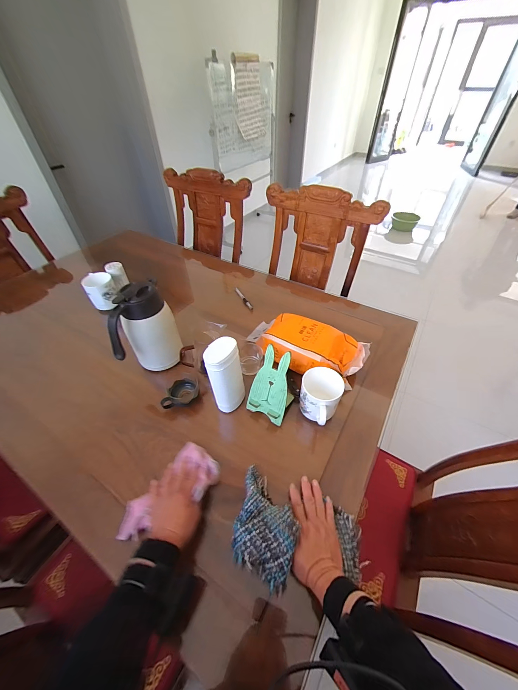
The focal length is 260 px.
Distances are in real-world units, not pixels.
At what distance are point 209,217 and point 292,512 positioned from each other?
1.385 metres

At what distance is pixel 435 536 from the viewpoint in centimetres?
64.9

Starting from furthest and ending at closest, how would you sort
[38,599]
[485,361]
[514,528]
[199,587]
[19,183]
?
[485,361]
[19,183]
[38,599]
[514,528]
[199,587]

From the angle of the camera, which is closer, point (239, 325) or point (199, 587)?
point (199, 587)

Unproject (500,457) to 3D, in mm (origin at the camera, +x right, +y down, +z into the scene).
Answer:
(584, 272, 639)

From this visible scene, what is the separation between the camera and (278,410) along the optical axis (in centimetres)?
60.3

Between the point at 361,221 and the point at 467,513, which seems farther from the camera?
the point at 361,221

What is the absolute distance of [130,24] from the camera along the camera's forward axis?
5.865ft

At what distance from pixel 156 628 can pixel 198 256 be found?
1609 mm

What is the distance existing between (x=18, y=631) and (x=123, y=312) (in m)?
0.727

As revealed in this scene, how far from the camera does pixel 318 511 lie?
48.0 centimetres

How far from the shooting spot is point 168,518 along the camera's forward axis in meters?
0.444

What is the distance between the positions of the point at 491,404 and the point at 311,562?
2.265 metres

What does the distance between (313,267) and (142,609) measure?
1204 mm

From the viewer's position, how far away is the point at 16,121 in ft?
4.776

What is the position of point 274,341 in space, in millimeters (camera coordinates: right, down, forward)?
(41, -10, 703)

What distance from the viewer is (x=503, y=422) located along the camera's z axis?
1881 millimetres

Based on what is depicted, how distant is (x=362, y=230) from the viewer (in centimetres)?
106.5

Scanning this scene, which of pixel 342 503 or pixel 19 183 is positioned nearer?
pixel 342 503

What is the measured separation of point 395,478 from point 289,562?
618mm

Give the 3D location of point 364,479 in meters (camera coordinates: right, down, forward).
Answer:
(0.213, 0.273, 0.536)

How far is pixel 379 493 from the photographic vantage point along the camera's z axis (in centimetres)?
84.1

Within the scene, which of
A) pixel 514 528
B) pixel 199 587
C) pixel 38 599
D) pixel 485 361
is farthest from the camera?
pixel 485 361
